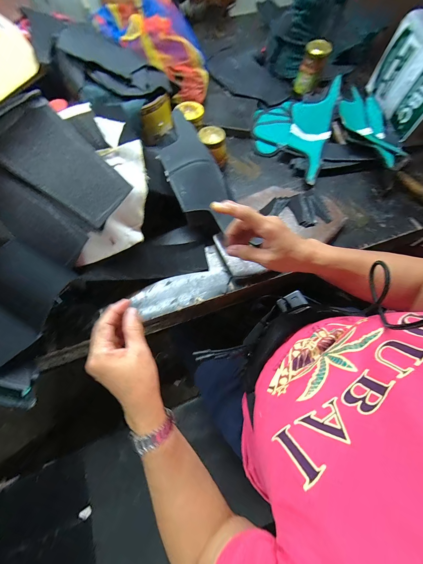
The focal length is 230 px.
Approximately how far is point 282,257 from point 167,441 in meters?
0.273

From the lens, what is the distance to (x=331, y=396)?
0.221 metres

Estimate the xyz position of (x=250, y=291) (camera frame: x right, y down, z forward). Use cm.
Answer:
(8.2, 2.0, 47.4)

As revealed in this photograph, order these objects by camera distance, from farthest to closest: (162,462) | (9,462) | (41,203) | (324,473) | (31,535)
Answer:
(9,462), (31,535), (41,203), (162,462), (324,473)

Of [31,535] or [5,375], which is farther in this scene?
[31,535]

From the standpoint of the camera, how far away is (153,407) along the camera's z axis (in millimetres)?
265

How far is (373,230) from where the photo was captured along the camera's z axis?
470mm

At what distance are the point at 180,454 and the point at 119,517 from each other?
391mm

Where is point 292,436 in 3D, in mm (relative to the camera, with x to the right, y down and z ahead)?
(76, 144, 211)

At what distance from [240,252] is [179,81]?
543mm

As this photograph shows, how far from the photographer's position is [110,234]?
14.55 inches

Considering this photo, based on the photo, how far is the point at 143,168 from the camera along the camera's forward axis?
367 millimetres

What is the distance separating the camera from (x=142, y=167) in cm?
36.5

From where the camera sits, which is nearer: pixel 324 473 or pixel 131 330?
pixel 324 473

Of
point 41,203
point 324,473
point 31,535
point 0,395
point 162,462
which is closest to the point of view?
point 324,473

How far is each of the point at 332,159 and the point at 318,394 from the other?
20.12 inches

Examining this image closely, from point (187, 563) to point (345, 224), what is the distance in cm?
56.8

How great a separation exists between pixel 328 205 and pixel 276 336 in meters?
0.291

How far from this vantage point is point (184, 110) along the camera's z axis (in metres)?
0.474

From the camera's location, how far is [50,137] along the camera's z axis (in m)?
0.321

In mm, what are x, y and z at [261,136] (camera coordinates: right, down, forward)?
(126, -366, 570)

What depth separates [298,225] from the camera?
459mm

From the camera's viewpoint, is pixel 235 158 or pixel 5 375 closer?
pixel 5 375
